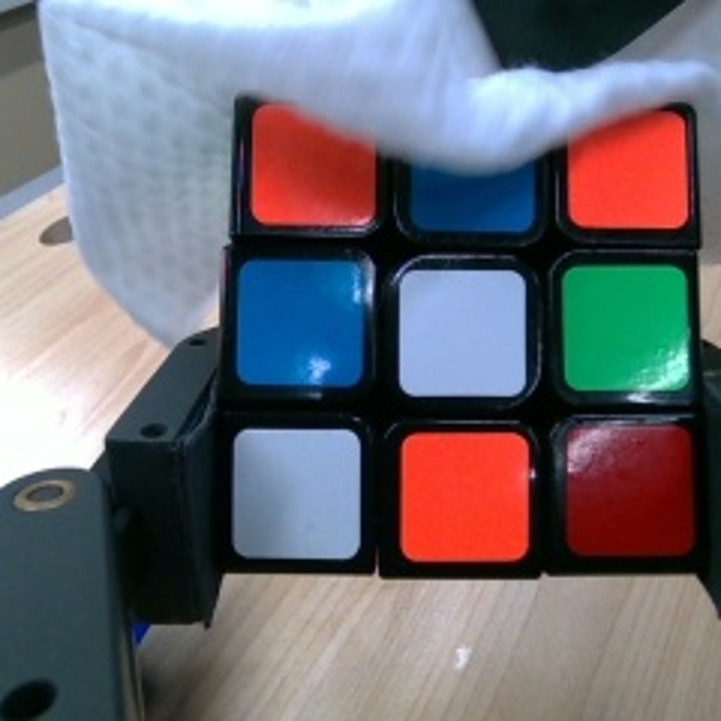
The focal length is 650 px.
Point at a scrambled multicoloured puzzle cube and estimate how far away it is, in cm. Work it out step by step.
Location: (458, 377)
Edges: (222, 336), (697, 345)
Size in pixels = sqrt((697 - 222)^2 + (345 - 336)^2) = 475 px
True size: about 5.8 cm
Distance from the camera = focal length * true size / size in pixels = 650 * 5.8 / 475 = 7.9 cm
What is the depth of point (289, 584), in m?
0.194
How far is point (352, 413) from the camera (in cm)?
8.0
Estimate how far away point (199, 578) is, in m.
0.073
